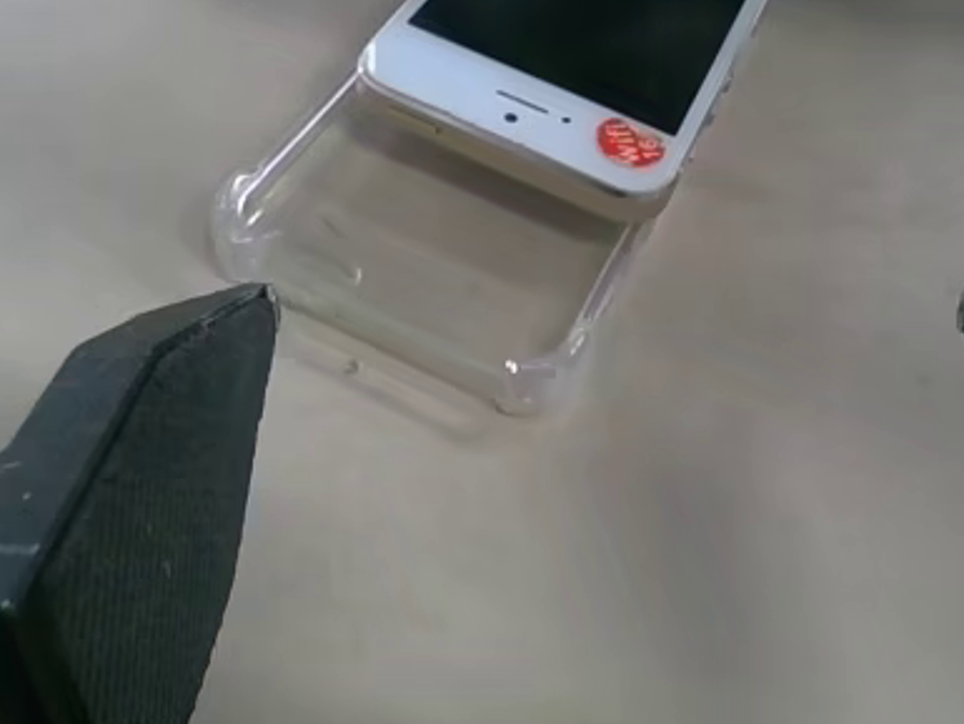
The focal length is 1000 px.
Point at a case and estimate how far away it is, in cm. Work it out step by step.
Position in the image: (399, 246)
Edge pixels: (255, 168), (592, 333)
Span in the image = sqrt((592 - 255)^2 + (333 - 168)^2) = 375 px
Physical span ≈ 5.5 cm
Depth = focal length * physical span / span in the image = 1000 * 5.5 / 375 = 14.7 cm
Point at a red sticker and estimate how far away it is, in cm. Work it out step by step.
Position in the image: (622, 141)
Edge pixels: (600, 130), (659, 162)
Span in the image = sqrt((659 - 600)^2 + (162 - 130)^2) = 67 px
Physical span ≈ 1.1 cm
Depth = focal length * physical span / span in the image = 1000 * 1.1 / 67 = 16.4 cm
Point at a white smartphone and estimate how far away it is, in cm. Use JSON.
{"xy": [567, 51], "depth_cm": 16.5}
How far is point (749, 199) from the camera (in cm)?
16.2
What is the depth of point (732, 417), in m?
0.133
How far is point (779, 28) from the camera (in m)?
0.193
